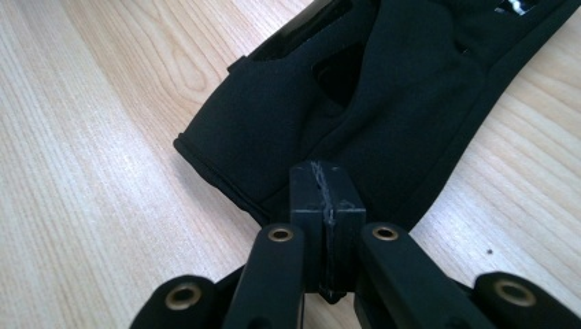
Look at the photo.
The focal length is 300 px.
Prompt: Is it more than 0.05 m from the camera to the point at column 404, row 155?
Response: yes

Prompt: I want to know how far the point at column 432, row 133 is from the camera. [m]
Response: Looks like 0.10 m.

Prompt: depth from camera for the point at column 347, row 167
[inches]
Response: 4 in from the camera.

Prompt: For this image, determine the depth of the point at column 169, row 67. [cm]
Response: The camera is 14 cm from the point at column 169, row 67.

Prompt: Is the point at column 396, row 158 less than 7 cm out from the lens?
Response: no

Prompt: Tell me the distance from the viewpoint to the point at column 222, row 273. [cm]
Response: 11 cm, roughly.

